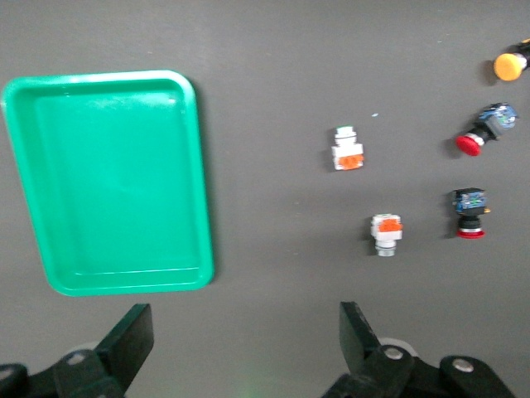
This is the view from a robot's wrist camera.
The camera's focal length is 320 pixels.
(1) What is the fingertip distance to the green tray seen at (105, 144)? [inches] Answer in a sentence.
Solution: The distance separating the green tray seen at (105, 144) from the fingertips is 16.5 in.
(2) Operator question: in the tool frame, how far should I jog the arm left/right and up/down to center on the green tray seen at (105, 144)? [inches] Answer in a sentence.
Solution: The sideways and vertical offset from the gripper's axis to the green tray seen at (105, 144) is 9.2 in to the left and 4.8 in up.
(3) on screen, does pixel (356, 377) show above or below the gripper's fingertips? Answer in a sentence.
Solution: In the frame, pixel (356, 377) is below the gripper's fingertips.
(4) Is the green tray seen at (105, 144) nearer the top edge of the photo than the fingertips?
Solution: Yes.
